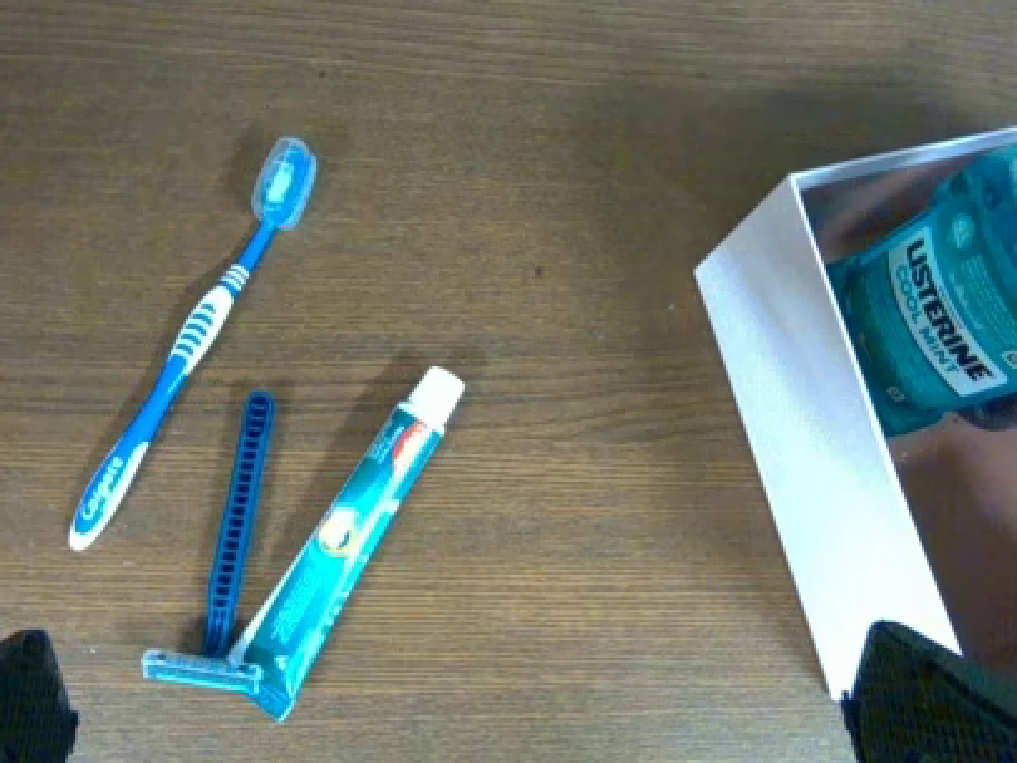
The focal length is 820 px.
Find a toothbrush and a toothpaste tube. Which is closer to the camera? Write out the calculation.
Toothbrush: at (290, 171), depth ≈ 33.8 cm
Toothpaste tube: at (282, 641), depth ≈ 30.4 cm
Comparison: 30.4 < 33.8
Closer to the camera: toothpaste tube
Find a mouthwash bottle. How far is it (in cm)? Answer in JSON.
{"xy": [998, 304], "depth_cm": 24.0}
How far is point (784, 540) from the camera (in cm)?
33.9
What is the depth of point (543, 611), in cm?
32.7
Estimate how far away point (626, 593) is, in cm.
33.1
